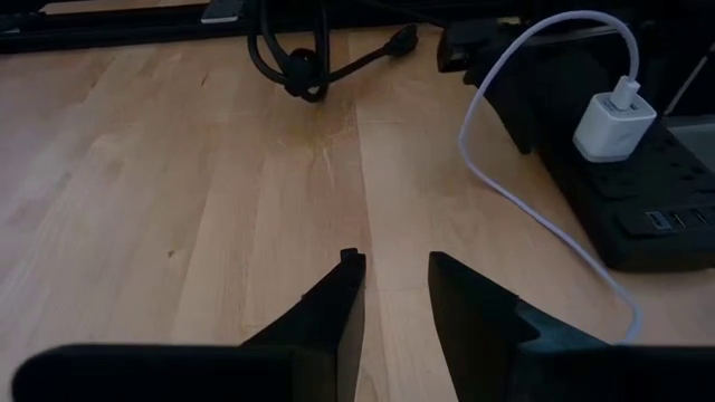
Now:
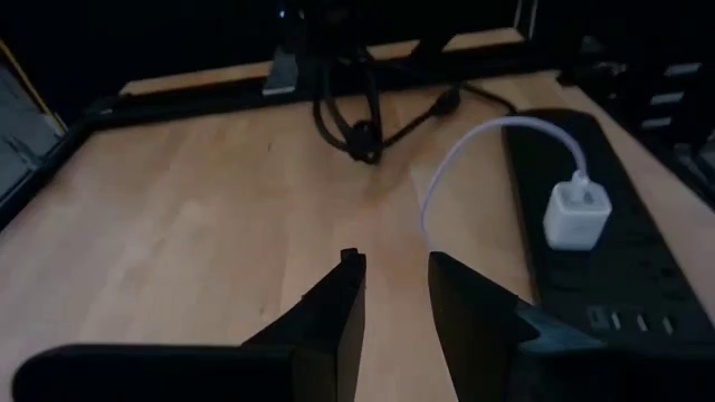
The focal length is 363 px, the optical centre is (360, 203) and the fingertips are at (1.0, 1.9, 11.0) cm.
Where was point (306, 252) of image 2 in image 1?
[232, 192]
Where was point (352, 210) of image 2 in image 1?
[289, 150]
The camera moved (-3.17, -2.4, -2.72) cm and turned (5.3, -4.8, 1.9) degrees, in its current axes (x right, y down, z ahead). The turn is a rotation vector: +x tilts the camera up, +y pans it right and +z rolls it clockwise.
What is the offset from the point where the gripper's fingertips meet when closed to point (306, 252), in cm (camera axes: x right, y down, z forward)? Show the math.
Same point in image 1: (232, 192)
Lens distortion: small
Without the rotation = (232, 192) rotated by (-5.3, 4.8, -1.9) degrees = (265, 229)
Disparity in x = 265 - 306 = -41 px
Pixels from centre = 265 - 360 = -95 px
Depth = (focal length * move right - pixels from centre * move ahead) / disparity = (363 * (-3.17) - (-95) * (-2.72)) / (-41) = (-1150.71 - 258.4) / (-41) = -1409.11 / (-41) = 34.4 cm
Right of the camera = (x - centre x) * depth / focal length = (306 - 360) * 34.4 / 363 = -5.1 cm
Down from the camera = (y - centre y) * depth / focal length = (252 - 203) * 34.4 / 363 = 4.6 cm
Offset = (right, down, depth) - fingertips = (-5.1, 4.6, 34.4) - (1.0, 1.9, 11.0) = (-6.1, 2.7, 23.4) cm
Would closing now pinch that exact spot? no
